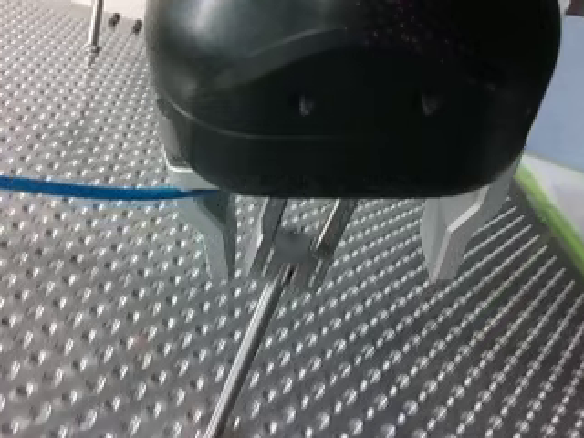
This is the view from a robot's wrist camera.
Is the clip near (294, 247) more in the foreground than the slim steel post near (250, 351)? Return a boolean.
true
Tell me which of the perforated metal table near (33, 347) and the surface at (448, 298) sits nearer to the lens. Tell me briefly.
The perforated metal table near (33, 347), it seems.
What distance separates the surface at (216, 298) from the camera, in metres? Round it. Tell me briefly.
Looks like 0.36 meters.
At what distance from the camera does the surface at (166, 314) appear, in metres? Round it. Tell me briefly.
Approximately 0.33 meters.
In three-dimensional space, how far apart are the clip near (294, 247) and the perforated metal table near (33, 347), in metres? Round it. Tell me briefly.
Around 0.16 meters.
how much deeper in the frame is the surface at (110, 44) than the surface at (62, 132)
Use metres. Round it. Tell me briefly.
Around 0.20 meters deeper.
How far off is the surface at (117, 261) from the slim steel post near (250, 351), in metres? Round it. Tell me briefly.
approx 0.15 meters
Tell me: the surface at (555, 119) or the surface at (117, 261), which is nearer the camera? Tell me briefly.
Looks like the surface at (117, 261).
